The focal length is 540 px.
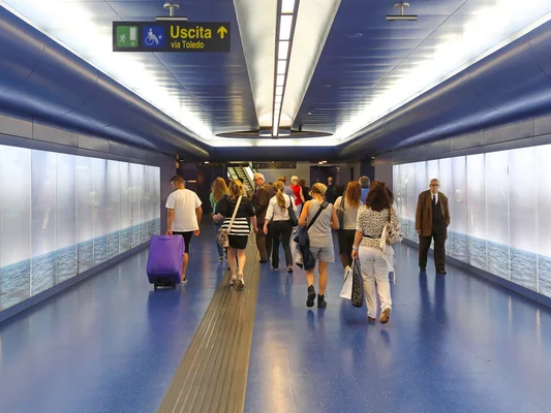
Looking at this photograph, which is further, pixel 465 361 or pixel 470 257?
pixel 470 257

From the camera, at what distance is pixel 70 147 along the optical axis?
9261 millimetres

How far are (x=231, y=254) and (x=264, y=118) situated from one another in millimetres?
9505

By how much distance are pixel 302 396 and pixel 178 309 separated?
11.4 ft

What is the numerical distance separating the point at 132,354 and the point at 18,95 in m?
3.09

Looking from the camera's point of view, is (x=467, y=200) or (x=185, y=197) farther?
(x=467, y=200)

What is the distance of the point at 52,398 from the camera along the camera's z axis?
4.32m

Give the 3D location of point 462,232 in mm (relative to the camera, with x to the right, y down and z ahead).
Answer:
(3889, 548, 11212)

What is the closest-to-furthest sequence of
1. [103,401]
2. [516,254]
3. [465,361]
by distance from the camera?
[103,401]
[465,361]
[516,254]

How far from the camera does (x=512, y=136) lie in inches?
335

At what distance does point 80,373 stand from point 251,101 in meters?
8.26

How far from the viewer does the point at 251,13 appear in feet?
22.0

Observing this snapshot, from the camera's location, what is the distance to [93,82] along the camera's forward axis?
7118mm

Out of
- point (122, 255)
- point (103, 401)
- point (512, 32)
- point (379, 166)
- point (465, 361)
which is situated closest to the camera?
point (103, 401)

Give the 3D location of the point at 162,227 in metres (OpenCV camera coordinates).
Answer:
(-3.93, 0.74, 18.99)

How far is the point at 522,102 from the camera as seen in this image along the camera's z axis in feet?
22.2

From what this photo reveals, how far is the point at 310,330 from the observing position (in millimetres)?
6186

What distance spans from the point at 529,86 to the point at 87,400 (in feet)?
17.9

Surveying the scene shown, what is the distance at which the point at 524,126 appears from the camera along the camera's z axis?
26.6 ft

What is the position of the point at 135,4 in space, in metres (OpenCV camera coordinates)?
(-1.42, -2.05, 5.53)

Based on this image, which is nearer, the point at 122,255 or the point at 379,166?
the point at 122,255

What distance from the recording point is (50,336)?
616 centimetres

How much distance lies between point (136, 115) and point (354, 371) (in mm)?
6848
